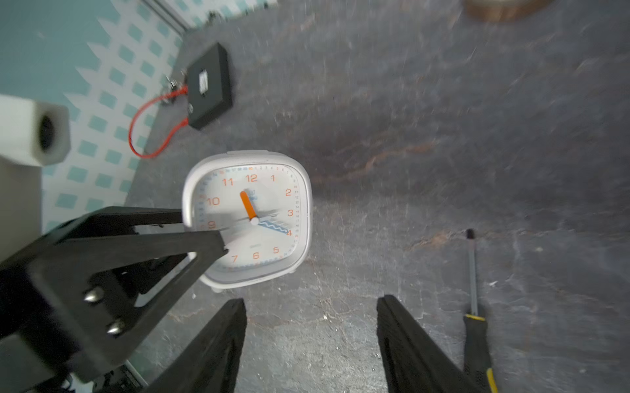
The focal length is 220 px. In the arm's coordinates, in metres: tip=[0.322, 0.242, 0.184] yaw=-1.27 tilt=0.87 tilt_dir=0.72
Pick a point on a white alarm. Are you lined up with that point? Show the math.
White alarm: at (248, 197)
Going straight down, the gripper lands at: (381, 285)
Error right in the picture ≈ -0.073 m
Error up in the picture ≈ 0.068 m
Picture right, in the arm's axes = (cos(yaw), sin(yaw)) = (cos(-1.27), sin(-1.27)) = (0.296, -0.955)
Picture up, in the arm's axes = (-sin(yaw), cos(yaw)) = (0.955, 0.296)
Move = error right × picture right + error up × picture up = -0.073 × (0.296, -0.955) + 0.068 × (0.955, 0.296) = (0.043, 0.090) m
Target = tip + move = (0.322, 0.242) + (0.043, 0.090) = (0.365, 0.332) m
Distance to move = √(0.043² + 0.090²) = 0.100 m
Lined up (within 0.02 m)? 0.100 ≥ 0.02, so no
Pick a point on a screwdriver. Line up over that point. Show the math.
Screwdriver: at (477, 364)
Going straight down, the gripper lands at: (381, 285)
Error right in the picture ≈ 0.076 m
Error up in the picture ≈ -0.054 m
Picture right, in the arm's axes = (cos(yaw), sin(yaw)) = (cos(-1.27), sin(-1.27)) = (0.296, -0.955)
Picture up, in the arm's axes = (-sin(yaw), cos(yaw)) = (0.955, 0.296)
Move = error right × picture right + error up × picture up = 0.076 × (0.296, -0.955) + (-0.054) × (0.955, 0.296) = (-0.029, -0.089) m
Target = tip + move = (0.322, 0.242) + (-0.029, -0.089) = (0.293, 0.153) m
Distance to move = √((-0.029)² + (-0.089)²) = 0.094 m
Lined up already (within 0.02 m)? 0.094 ≥ 0.02, so no
